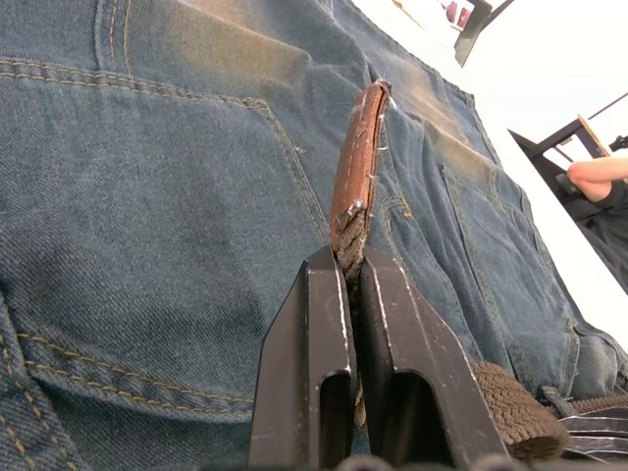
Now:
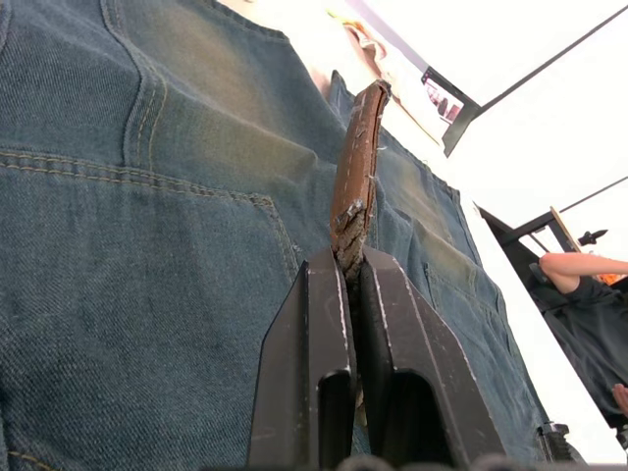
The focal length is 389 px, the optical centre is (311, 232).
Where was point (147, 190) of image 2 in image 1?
[128, 94]
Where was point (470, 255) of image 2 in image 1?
[489, 157]
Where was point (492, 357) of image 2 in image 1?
[518, 254]
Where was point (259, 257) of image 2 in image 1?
[259, 158]
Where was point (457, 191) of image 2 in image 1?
[471, 95]
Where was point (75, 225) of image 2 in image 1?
[54, 128]
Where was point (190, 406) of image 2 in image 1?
[201, 296]
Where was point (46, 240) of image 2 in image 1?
[25, 143]
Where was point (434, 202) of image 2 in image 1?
[446, 107]
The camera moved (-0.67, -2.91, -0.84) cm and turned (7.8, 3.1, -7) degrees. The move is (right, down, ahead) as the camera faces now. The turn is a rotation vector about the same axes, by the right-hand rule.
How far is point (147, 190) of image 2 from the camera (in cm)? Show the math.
Same point in image 1: (128, 94)
Lens distortion: small
With the camera's turn undone = (128, 94) rotated by (-7.8, -3.1, 7) degrees = (125, 127)
Shift in y = 127 - 190 = -63 px
Pixels from centre = 127 - 232 = -105 px
Depth = (focal length * move down - pixels from centre * move ahead) / shift = (389 * (-2.91) - (-105) * (-0.84)) / (-63) = (-1131.99 - 88.2) / (-63) = -1220.19 / (-63) = 19.4 cm
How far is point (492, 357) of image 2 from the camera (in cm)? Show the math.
Same point in image 1: (518, 254)
Lens distortion: small
With the camera's turn undone = (518, 254) rotated by (-7.8, -3.1, 7) degrees = (488, 330)
Shift in y = 330 - 357 = -27 px
Pixels from centre = 330 - 232 = 98 px
Depth = (focal length * move down - pixels from centre * move ahead) / shift = (389 * (-2.91) - 98 * (-0.84)) / (-27) = (-1131.99 - (-82.32)) / (-27) = -1049.67 / (-27) = 38.9 cm
